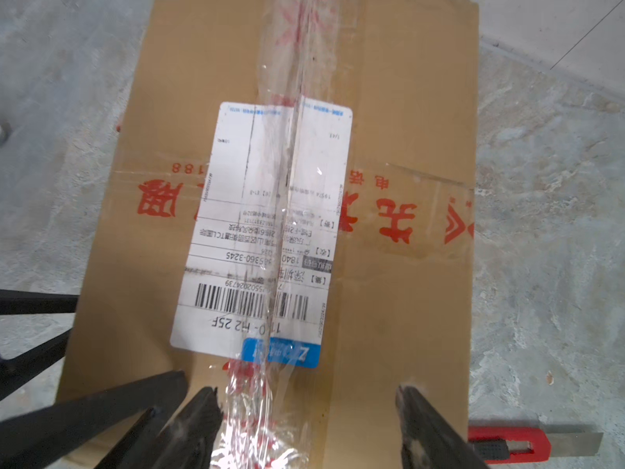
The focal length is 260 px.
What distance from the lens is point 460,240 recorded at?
139mm

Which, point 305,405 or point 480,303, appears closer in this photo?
point 305,405

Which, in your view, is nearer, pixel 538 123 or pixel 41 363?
pixel 41 363

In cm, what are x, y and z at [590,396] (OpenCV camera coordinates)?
(26.6, 14.4, 25.2)

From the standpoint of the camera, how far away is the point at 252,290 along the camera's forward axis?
128mm

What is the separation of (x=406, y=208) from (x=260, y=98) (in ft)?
0.330

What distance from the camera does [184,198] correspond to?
14.3 centimetres

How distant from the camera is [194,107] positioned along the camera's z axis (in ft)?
0.513

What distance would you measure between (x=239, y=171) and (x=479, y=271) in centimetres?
25.5

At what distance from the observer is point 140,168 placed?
0.147 metres

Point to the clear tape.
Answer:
(286, 61)

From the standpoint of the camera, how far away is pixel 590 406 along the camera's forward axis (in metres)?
0.250

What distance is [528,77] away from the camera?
326 mm

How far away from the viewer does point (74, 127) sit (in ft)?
0.941

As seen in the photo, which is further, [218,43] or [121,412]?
[218,43]

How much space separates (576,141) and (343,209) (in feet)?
1.097

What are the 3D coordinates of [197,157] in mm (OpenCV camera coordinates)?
(-65, -40, 149)

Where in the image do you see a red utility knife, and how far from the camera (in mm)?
[509,442], 236 mm

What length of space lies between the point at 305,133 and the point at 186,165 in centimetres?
6.9

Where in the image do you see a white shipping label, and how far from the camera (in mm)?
(262, 227), 136 mm
